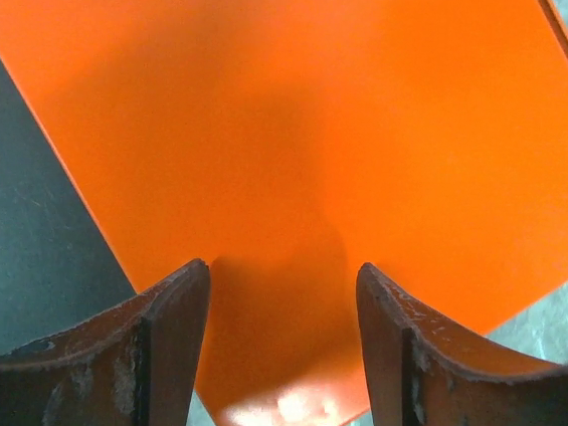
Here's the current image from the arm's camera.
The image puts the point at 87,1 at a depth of 15 centimeters.
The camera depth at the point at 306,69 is 16 centimeters.
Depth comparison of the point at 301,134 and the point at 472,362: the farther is the point at 301,134.
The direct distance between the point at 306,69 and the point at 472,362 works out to 13 centimeters.
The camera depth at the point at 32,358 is 7 centimeters.
